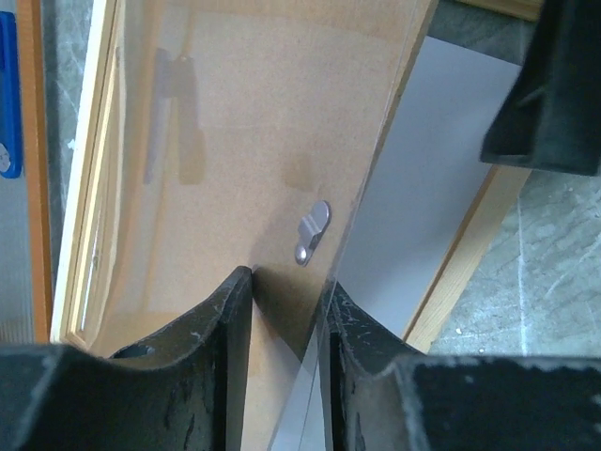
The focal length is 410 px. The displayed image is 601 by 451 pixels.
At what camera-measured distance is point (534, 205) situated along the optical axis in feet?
0.73

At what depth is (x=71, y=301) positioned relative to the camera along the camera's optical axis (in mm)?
418

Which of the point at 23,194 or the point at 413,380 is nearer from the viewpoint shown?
the point at 413,380

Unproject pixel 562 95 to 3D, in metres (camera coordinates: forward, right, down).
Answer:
(0.111, 0.073, -0.036)

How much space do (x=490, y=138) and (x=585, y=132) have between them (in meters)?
0.07

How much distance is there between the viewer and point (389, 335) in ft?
0.28

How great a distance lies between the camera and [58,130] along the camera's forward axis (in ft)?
1.30

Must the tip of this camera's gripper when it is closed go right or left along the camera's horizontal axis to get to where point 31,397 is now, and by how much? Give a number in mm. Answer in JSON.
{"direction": "left", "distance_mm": 17}

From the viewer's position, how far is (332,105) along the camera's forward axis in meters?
0.12

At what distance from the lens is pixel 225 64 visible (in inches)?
6.00

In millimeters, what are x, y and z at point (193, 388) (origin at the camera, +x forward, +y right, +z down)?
(63, -17, 25)

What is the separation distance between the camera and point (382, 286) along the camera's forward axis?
0.896 feet

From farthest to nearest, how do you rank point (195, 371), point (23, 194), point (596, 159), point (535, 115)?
point (23, 194)
point (535, 115)
point (596, 159)
point (195, 371)

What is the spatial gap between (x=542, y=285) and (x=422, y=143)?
0.352 feet

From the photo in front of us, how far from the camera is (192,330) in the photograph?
88mm

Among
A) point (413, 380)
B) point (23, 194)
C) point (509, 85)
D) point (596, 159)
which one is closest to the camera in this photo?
point (413, 380)

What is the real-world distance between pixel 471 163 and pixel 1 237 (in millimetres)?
498

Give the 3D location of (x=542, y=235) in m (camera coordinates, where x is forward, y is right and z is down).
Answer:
(0.224, 0.136, 0.006)

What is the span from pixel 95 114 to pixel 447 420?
0.40 m

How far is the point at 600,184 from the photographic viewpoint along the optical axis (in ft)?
0.68

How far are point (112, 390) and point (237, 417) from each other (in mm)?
64

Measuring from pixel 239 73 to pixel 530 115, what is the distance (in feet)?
0.35

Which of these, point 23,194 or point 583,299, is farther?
point 23,194

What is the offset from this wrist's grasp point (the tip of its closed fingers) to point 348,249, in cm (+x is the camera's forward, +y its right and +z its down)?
(13.0, 3.8, -0.2)

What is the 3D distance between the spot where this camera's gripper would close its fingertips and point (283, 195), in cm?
3.1

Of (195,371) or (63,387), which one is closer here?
(63,387)

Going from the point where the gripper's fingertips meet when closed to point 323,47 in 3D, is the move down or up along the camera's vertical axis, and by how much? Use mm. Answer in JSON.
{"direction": "up", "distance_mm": 71}
